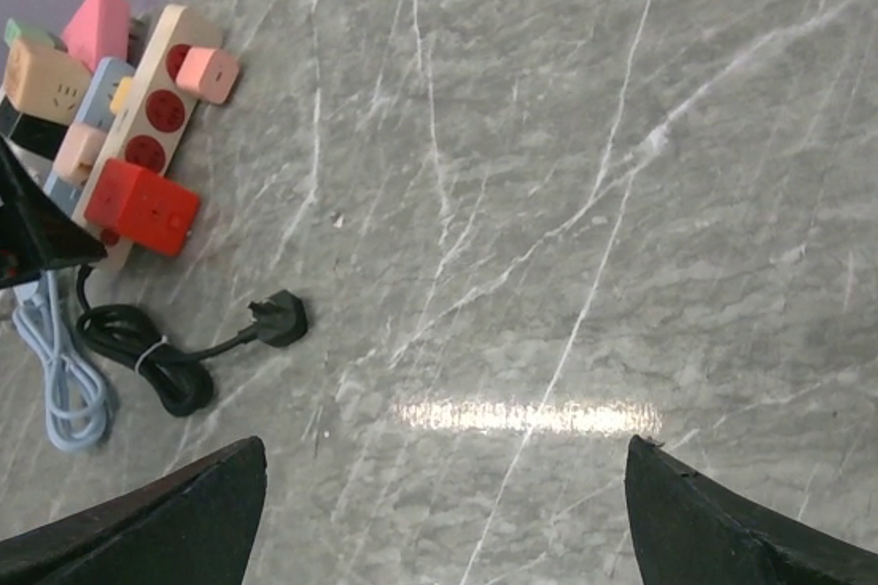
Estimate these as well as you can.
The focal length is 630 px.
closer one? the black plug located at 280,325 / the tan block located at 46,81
The black plug
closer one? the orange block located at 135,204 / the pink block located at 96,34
The orange block
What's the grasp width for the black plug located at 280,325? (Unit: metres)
0.042 m
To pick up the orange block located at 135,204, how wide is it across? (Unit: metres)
0.057 m
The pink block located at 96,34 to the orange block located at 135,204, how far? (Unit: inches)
9.7 in
